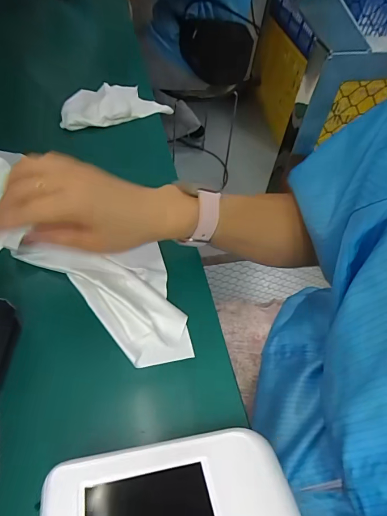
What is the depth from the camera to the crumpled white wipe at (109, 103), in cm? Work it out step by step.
Edge pixels: (59, 126), (168, 105)
Real size across the view: about 16.1 cm
Apparent size = sqrt((168 - 59)^2 + (126 - 105)^2) = 111 px
Focal length: about 360 px
Distance from the camera = focal length * real size / apparent size = 360 * 16.1 / 111 = 52.2 cm
